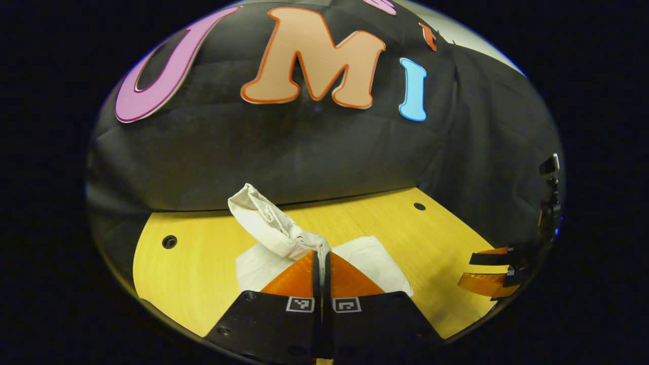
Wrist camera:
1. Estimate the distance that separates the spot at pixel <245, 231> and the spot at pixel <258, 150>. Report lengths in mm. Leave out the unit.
235
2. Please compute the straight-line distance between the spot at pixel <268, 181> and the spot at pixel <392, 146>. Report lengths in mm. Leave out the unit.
376
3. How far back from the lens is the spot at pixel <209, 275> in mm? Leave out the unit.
218
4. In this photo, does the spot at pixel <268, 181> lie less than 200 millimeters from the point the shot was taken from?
Nope.
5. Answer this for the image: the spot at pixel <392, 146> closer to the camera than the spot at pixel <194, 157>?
Nope.
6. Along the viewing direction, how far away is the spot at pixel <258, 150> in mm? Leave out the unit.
314
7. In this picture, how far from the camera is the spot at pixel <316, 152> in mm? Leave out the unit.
378
